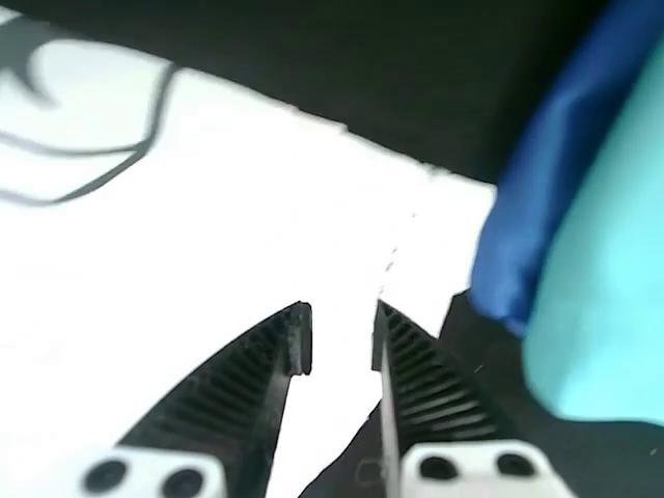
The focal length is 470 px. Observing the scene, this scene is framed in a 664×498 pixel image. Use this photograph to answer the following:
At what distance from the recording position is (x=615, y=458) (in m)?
0.214

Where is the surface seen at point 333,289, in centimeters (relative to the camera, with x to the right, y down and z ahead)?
(-0.4, 1.6, 18.5)

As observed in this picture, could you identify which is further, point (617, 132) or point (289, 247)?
point (289, 247)

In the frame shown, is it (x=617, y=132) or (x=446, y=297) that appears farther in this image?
(x=446, y=297)

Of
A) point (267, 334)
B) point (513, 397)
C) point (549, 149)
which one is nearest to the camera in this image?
point (267, 334)

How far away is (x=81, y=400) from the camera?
0.644ft

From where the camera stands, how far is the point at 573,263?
14.7 centimetres

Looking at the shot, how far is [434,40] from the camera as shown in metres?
0.160

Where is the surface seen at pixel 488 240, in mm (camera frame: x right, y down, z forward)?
(52, -3, 170)

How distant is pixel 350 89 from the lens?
0.164 metres

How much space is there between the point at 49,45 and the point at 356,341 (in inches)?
5.99

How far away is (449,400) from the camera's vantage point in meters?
0.093

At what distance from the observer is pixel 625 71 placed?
0.140m

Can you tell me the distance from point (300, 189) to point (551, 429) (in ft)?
0.501

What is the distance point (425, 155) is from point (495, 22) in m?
0.049

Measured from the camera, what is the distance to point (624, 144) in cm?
13.6

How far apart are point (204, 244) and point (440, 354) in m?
0.106

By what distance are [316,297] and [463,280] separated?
0.058 metres

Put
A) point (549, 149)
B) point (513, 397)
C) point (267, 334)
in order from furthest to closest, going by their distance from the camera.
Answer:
1. point (513, 397)
2. point (549, 149)
3. point (267, 334)

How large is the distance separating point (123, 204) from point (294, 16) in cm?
9.0

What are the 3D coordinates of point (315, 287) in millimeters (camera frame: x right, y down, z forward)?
(-11, 15, 185)

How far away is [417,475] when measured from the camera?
74 millimetres
